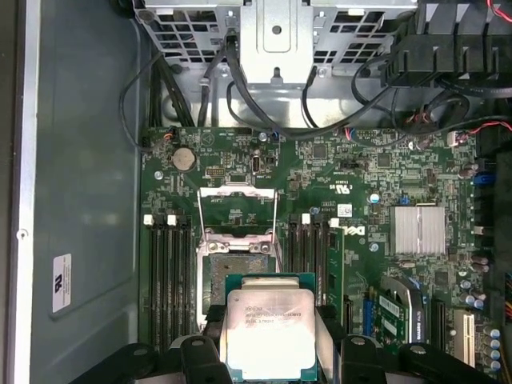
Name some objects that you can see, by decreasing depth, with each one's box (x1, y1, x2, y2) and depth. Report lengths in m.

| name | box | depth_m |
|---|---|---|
| black cable | [198, 46, 225, 127] | 0.304 |
| black cable | [155, 56, 195, 127] | 0.299 |
| black cable | [226, 82, 272, 134] | 0.297 |
| black cable | [301, 66, 318, 128] | 0.291 |
| green computer motherboard | [139, 128, 482, 354] | 0.286 |
| black memory slot | [151, 226, 162, 349] | 0.285 |
| black memory slot | [169, 227, 180, 339] | 0.284 |
| black memory slot | [180, 221, 191, 335] | 0.283 |
| black memory slot | [286, 221, 298, 273] | 0.282 |
| black memory slot | [160, 227, 170, 352] | 0.282 |
| black memory slot | [149, 227, 158, 345] | 0.281 |
| black memory slot | [297, 224, 311, 272] | 0.281 |
| black memory slot | [320, 221, 330, 306] | 0.280 |
| black cable | [350, 55, 392, 118] | 0.276 |
| black cable | [118, 53, 164, 153] | 0.248 |
| black cable | [226, 40, 289, 138] | 0.220 |
| black cable | [436, 76, 512, 99] | 0.206 |

